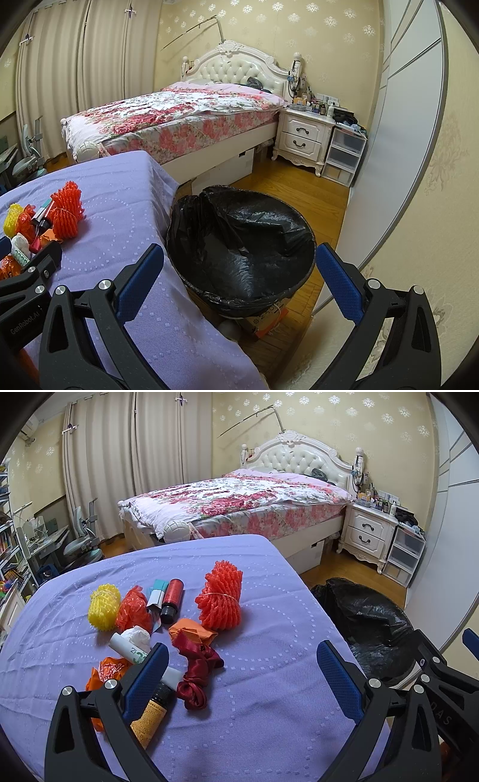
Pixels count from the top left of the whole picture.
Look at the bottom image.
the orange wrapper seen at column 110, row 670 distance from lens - 13.5 cm
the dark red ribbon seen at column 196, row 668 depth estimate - 15.3 cm
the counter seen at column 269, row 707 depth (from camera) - 14.3 cm
